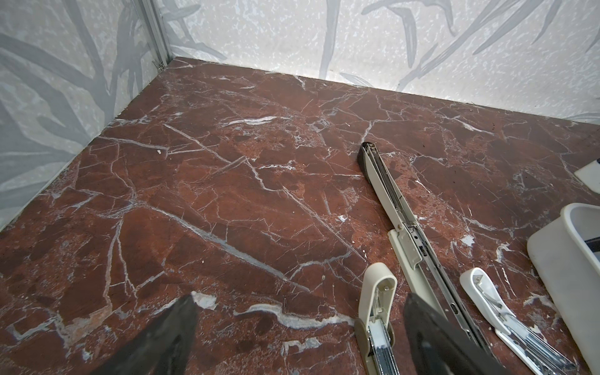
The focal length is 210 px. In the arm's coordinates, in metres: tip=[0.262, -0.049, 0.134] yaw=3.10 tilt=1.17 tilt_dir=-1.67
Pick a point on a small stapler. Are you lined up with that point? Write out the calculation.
Small stapler: at (377, 308)
Spot straight below the gripper: (278, 343)
Error right in the picture ≈ 0.082 m
Error up in the picture ≈ 0.019 m
Picture right, in the arm's axes = (cos(yaw), sin(yaw)) = (cos(3.10), sin(3.10)) = (-0.999, 0.042)
Picture up, in the arm's axes = (-sin(yaw), cos(yaw)) = (-0.042, -0.999)
Move = error right · picture right + error up · picture up = 0.082 · (-0.999, 0.042) + 0.019 · (-0.042, -0.999) = (-0.083, -0.016) m
Goal = tip + move = (0.262, -0.049) + (-0.083, -0.016) = (0.179, -0.065) m
Distance to move = √((-0.083)² + (-0.016)²) = 0.085 m
Lined up (within 0.02 m)? 0.085 ≥ 0.02, so no
